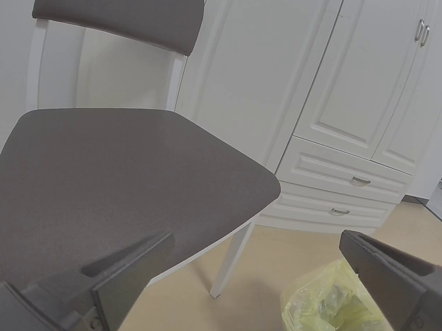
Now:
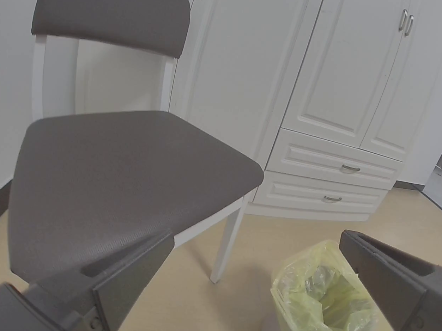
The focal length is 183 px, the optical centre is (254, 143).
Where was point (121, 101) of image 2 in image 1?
[125, 98]
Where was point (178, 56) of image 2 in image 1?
[188, 53]
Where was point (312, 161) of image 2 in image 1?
[322, 172]
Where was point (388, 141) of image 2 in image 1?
[400, 153]
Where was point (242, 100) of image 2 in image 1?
[253, 105]
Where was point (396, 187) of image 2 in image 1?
[403, 201]
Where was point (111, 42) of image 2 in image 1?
[118, 32]
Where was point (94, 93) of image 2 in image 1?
[97, 88]
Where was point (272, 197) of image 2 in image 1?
[280, 208]
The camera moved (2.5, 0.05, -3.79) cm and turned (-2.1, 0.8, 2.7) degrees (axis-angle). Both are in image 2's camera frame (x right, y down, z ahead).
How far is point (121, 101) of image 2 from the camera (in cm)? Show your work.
Match in image 1: (125, 98)
Lens distortion: too large to triangulate
Estimated depth ≈ 54.4 cm
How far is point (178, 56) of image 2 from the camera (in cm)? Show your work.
Match in image 1: (188, 53)
Lens distortion: too large to triangulate
Estimated depth ≈ 46.9 cm
